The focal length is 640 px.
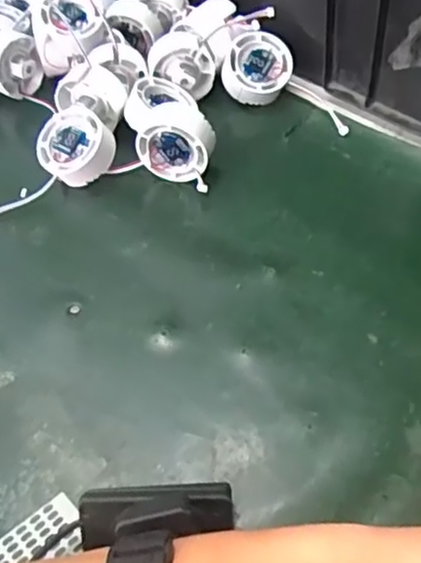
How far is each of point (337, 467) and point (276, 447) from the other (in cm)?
3.2

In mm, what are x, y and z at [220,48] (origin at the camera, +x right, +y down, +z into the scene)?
(8, -193, 525)

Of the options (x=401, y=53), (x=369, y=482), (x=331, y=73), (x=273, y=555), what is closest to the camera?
(x=273, y=555)

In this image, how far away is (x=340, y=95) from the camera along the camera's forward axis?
522mm

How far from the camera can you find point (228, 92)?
533 mm

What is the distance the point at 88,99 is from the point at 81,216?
102 mm

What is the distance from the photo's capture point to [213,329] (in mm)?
394

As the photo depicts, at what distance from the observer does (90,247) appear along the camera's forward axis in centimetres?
44.8

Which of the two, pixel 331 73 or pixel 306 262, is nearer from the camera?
pixel 306 262

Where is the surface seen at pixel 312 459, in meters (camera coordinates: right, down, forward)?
(0.052, 0.092, 0.332)

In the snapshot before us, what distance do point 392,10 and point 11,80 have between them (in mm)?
322

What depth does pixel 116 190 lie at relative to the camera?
503mm

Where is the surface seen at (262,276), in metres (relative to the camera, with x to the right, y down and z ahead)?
(0.034, -0.003, 0.421)

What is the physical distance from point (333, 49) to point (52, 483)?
386 millimetres

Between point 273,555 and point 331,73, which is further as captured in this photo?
point 331,73

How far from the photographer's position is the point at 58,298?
1.364 feet

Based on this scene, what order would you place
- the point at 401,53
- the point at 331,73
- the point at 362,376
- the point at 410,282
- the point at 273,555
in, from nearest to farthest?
the point at 273,555 < the point at 362,376 < the point at 410,282 < the point at 401,53 < the point at 331,73

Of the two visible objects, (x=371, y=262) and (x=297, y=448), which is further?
(x=371, y=262)

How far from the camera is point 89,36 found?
525 mm

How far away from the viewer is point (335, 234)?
17.32 inches

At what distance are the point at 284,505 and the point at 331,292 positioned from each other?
14.7 cm

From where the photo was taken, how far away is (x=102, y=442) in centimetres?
35.0

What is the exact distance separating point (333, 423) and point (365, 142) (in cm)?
24.0
